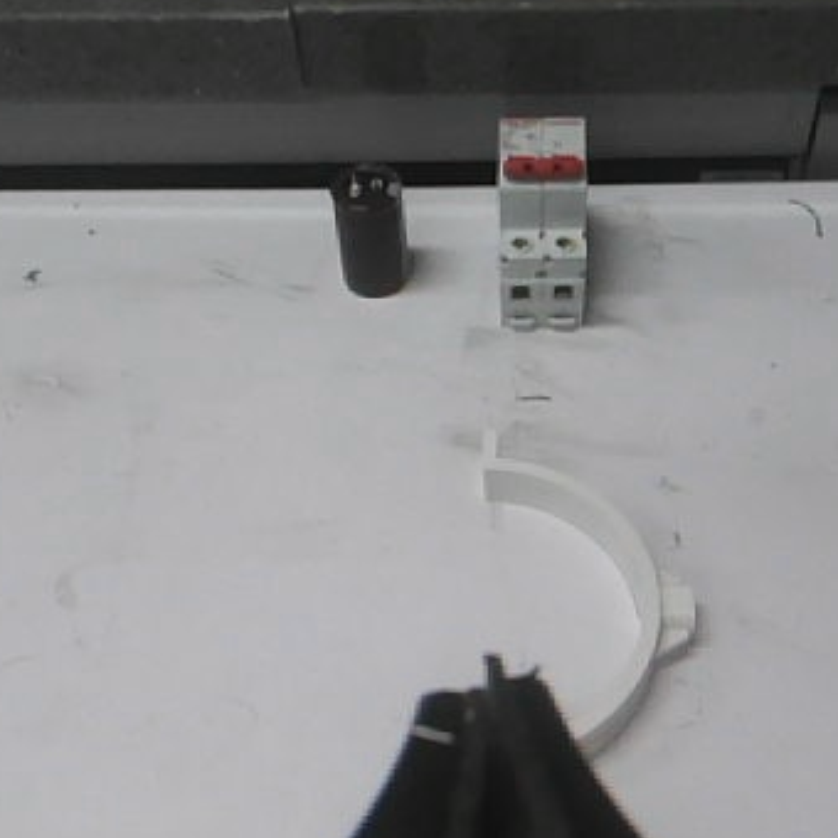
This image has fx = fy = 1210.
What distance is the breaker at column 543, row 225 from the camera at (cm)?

Roughly 48.8 cm.

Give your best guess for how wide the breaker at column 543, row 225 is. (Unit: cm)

Roughly 3.6 cm.

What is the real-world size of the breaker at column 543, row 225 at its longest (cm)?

Roughly 8.3 cm.

